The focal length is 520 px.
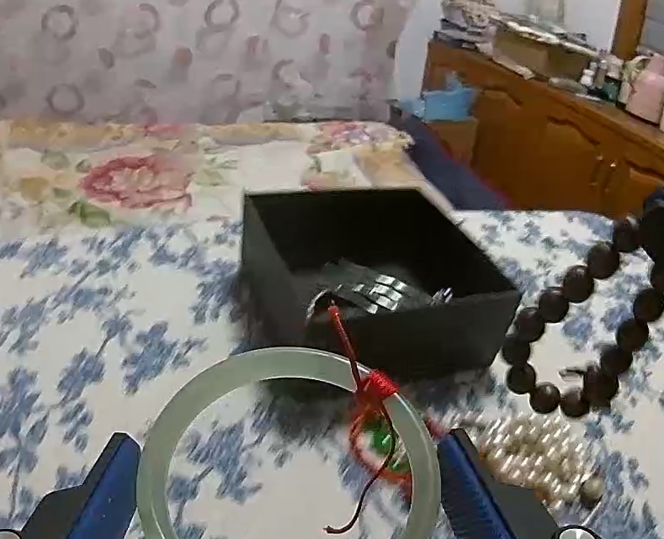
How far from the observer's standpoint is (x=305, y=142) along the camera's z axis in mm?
1391

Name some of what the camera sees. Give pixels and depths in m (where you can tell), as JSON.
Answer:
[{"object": "wooden dresser", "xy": [586, 139], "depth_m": 1.515}, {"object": "small green charm", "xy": [383, 442]}, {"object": "black open box", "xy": [376, 273], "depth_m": 0.353}, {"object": "bed", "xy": [570, 324]}, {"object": "pearl strand", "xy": [536, 450]}]

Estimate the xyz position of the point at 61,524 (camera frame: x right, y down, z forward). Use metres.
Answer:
(-0.047, 0.044, 0.073)

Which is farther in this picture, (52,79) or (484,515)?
(52,79)

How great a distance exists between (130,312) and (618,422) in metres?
0.31

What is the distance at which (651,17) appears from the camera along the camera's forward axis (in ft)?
5.26

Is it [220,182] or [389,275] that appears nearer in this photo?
[389,275]

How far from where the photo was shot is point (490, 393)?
283 millimetres

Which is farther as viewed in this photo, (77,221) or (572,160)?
(572,160)

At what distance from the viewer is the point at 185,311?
0.30 m

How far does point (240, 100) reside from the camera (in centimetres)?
210.2

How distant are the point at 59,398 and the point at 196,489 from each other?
0.09m

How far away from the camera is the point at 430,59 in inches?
89.34

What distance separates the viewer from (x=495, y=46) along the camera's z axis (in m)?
1.88

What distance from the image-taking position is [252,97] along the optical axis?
2.11 m

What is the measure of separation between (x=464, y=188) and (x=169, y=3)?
1366mm

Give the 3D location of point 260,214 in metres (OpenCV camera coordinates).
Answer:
(-0.045, -0.035, 0.324)

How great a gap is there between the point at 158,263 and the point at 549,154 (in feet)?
5.40
